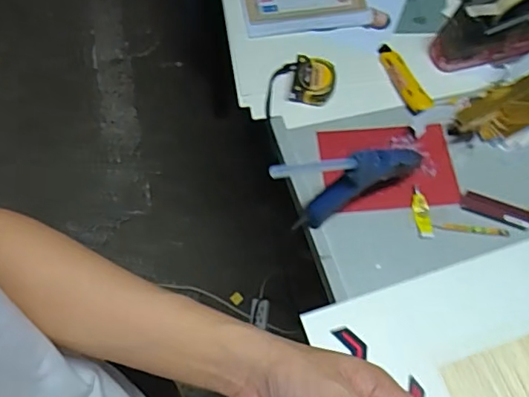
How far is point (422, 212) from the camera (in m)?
0.747
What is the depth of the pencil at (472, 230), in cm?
74.5
